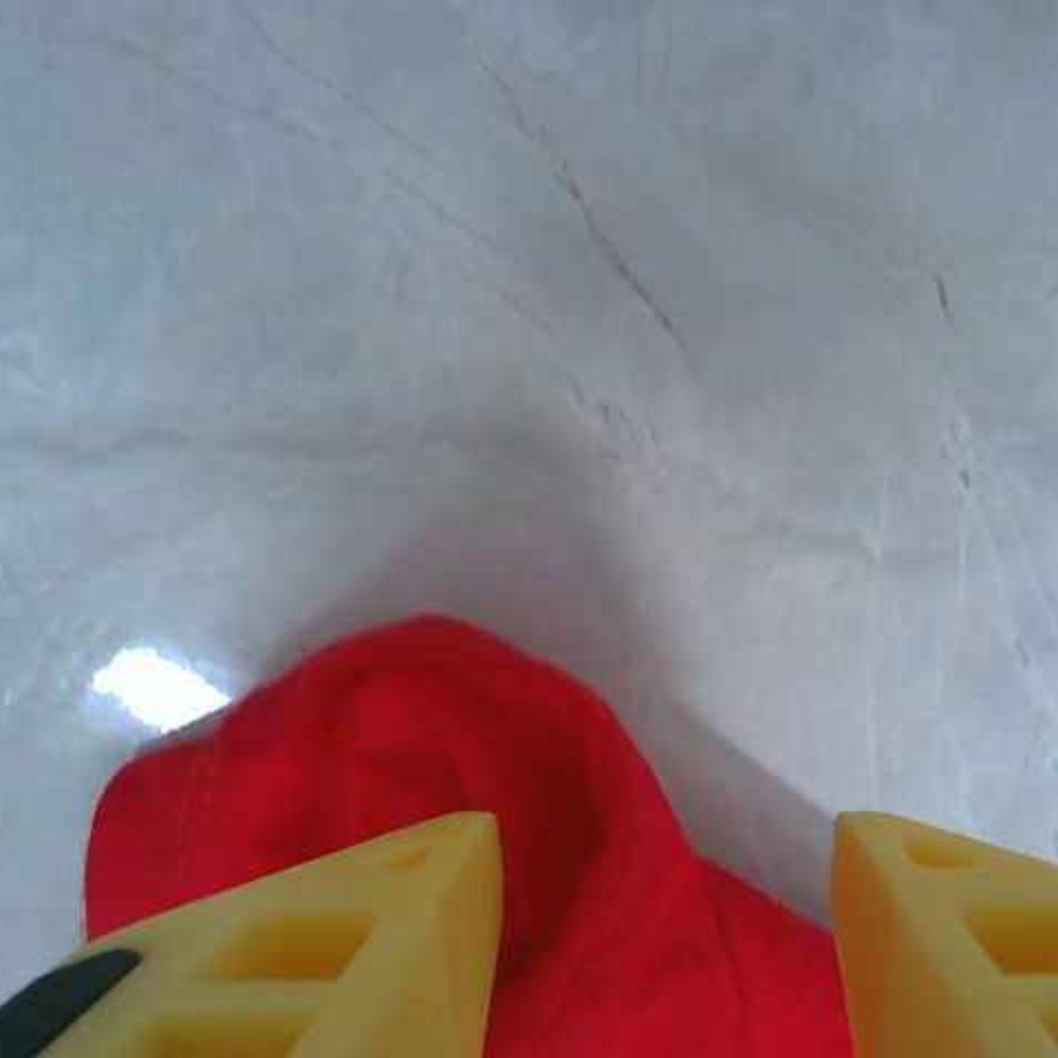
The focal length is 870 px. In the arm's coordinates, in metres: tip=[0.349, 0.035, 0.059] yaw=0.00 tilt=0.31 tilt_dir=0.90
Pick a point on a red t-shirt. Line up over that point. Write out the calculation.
Red t-shirt: at (444, 739)
Spot straight below the gripper: (637, 777)
Gap right in the image ≈ -0.024 m
Gap up in the image ≈ 0.006 m
Image right, in the arm's axes = (cos(yaw), sin(yaw)) = (cos(0.00), sin(0.00)) = (1.000, 0.000)
Image up, in the arm's axes = (-sin(yaw), cos(yaw)) = (0.000, 1.000)
Move = gap right × image right + gap up × image up = -0.024 × (1.000, 0.000) + 0.006 × (0.000, 1.000) = (-0.024, 0.006) m
New position = tip + move = (0.349, 0.035) + (-0.024, 0.006) = (0.325, 0.041) m
Distance to move = √((-0.024)² + 0.006²) = 0.025 m
Already lined up (within 0.02 m)? 0.025 ≥ 0.02, so no
